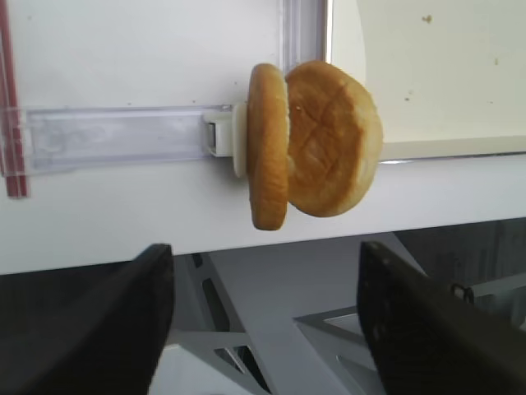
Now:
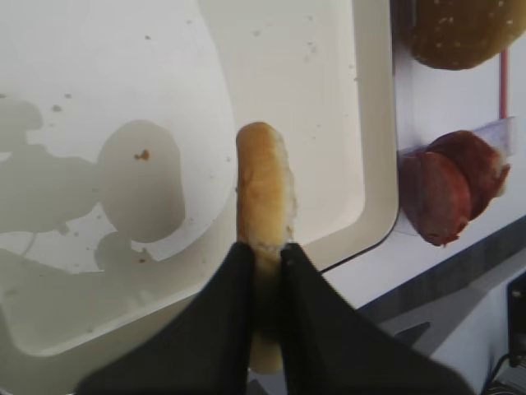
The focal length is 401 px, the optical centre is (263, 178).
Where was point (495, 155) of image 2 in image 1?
out of view
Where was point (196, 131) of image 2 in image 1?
[464, 10]
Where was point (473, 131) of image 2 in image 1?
out of view
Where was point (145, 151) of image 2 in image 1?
[428, 16]
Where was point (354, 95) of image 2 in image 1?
out of view
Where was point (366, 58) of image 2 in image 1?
out of view
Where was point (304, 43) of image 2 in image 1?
out of view
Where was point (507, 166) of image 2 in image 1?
out of view
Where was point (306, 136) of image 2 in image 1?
out of view
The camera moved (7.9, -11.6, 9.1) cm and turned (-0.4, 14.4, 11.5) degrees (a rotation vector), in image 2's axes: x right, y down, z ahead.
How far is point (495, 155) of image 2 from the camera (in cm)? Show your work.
Same point in image 1: out of view, so can't triangulate
Depth by eye: about 28.7 cm
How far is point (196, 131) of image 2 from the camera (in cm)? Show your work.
Same point in image 1: (464, 10)
Lens distortion: small
Corrected for the turn = (464, 10) rotated by (0.4, -14.4, -11.5) degrees = (317, -5)
Parallax in y = -5 - 131 = -136 px
Pixels from centre = -5 - 178 = -183 px
Depth = (focal length * move down - pixels from centre * move ahead) / parallax = (401 * (-11.6) - (-183) * 9.1) / (-136) = (-4651.6 - (-1665.3)) / (-136) = -2986.3 / (-136) = 22.0 cm
